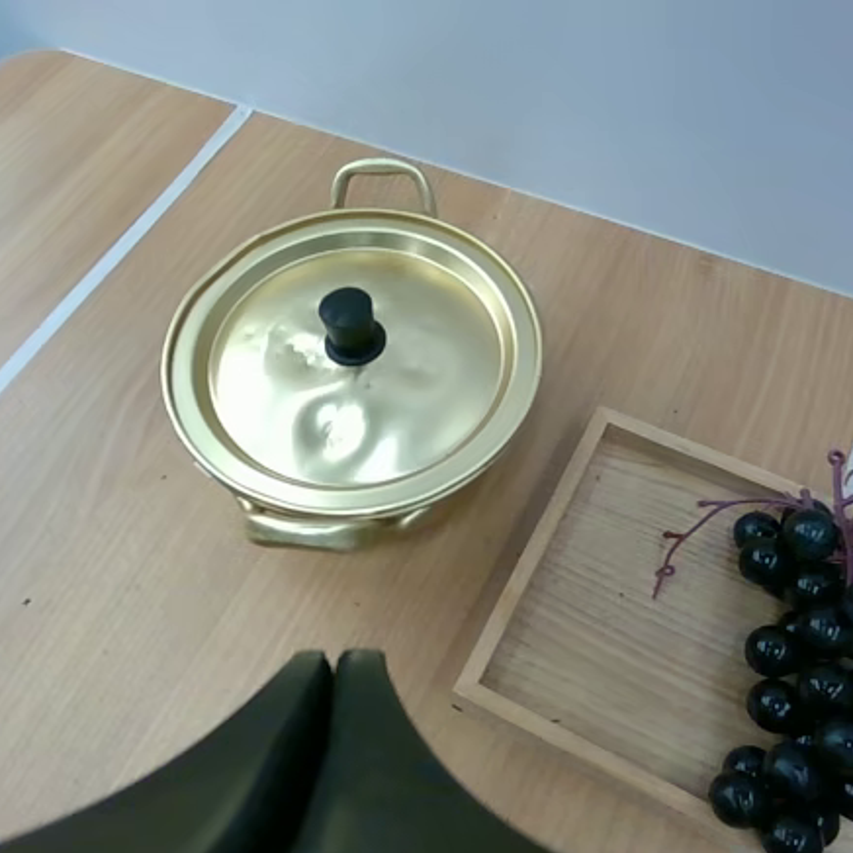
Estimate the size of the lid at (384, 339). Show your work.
Real size ≈ 16.6 cm
Endpoints: (218, 477), (491, 251)
Size in pixels = √((491 − 218)² + (477 − 251)²) = 354 px
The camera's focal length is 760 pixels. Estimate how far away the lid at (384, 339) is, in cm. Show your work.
Depth = focal length × real size / size in pixels = 760 × 16.6 / 354 = 35.6 cm
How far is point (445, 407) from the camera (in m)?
0.33
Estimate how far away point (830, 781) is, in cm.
27.3
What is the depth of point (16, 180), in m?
0.52
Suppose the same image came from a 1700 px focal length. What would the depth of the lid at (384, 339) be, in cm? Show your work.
Depth = focal length × real size / size in pixels = 1700 × 16.6 / 354 = 79.7 cm
